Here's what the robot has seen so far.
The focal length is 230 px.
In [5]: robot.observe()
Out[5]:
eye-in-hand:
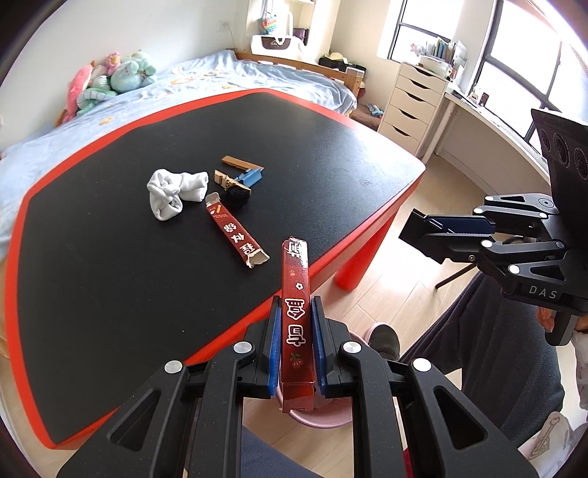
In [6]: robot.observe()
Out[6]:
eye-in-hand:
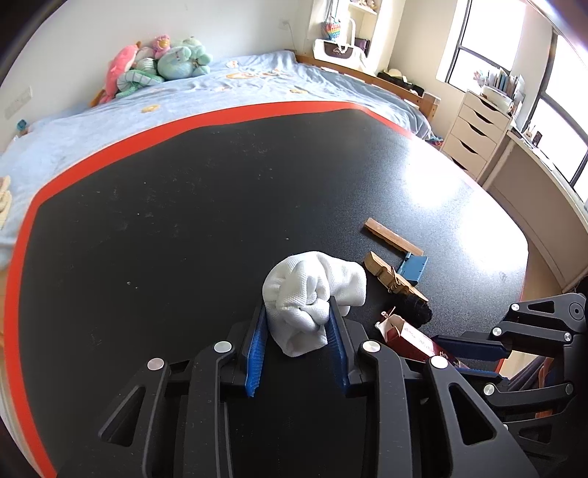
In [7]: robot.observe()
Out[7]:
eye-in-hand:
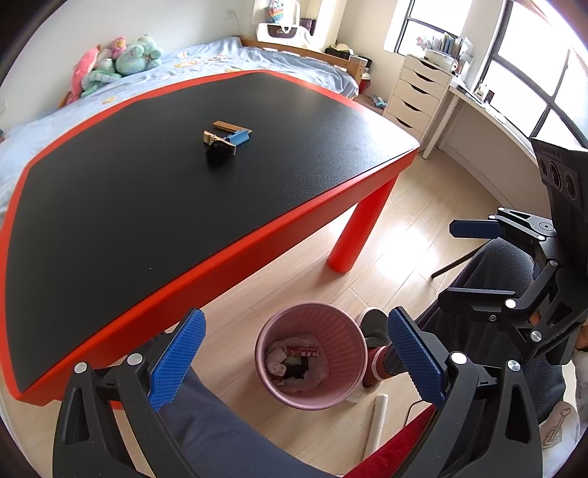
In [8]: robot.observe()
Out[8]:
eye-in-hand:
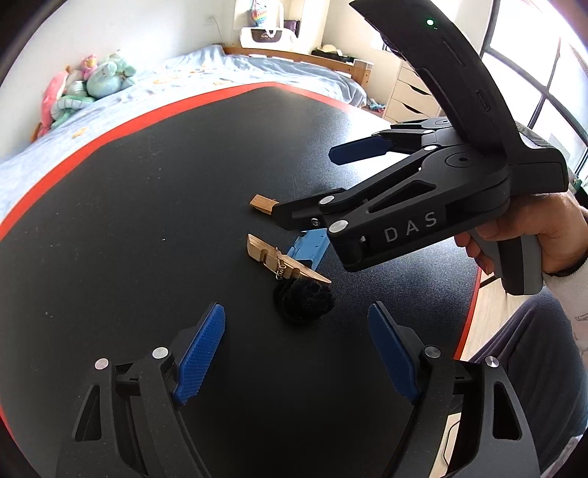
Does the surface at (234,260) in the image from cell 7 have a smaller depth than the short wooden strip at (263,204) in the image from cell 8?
yes
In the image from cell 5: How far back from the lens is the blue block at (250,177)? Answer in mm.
229
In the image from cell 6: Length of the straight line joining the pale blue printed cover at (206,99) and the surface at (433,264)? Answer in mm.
796
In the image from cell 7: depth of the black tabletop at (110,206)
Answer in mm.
156
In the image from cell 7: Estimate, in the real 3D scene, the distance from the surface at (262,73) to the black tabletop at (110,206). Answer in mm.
538
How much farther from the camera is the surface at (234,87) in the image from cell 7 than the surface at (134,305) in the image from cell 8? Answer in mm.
249
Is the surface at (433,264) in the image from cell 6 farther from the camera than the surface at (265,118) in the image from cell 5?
no
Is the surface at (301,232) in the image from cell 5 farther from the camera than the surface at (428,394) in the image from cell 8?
yes
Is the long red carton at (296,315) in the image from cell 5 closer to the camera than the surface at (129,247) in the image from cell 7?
yes
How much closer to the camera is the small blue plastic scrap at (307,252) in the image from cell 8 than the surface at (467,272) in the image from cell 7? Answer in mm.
106
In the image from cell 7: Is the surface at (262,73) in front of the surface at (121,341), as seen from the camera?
no
